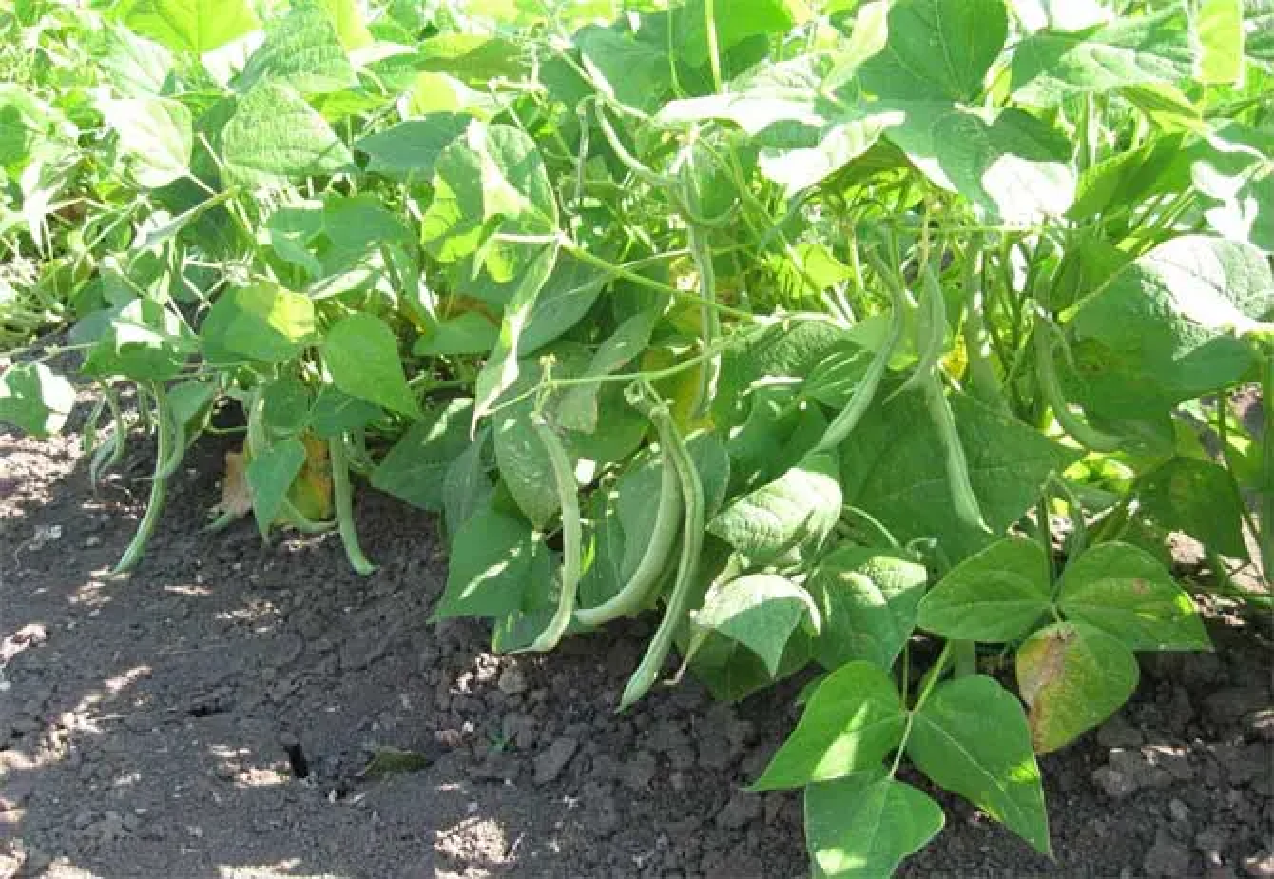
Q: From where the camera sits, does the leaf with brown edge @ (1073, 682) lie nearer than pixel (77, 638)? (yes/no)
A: yes
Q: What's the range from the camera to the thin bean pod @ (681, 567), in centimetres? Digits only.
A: 107.1
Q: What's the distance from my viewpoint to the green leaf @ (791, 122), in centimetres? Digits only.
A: 94.1
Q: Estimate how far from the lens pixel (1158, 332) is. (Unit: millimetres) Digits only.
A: 996
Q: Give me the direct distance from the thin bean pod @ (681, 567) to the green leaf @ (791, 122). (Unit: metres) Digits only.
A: 0.237
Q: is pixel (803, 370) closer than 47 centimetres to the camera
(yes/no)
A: no
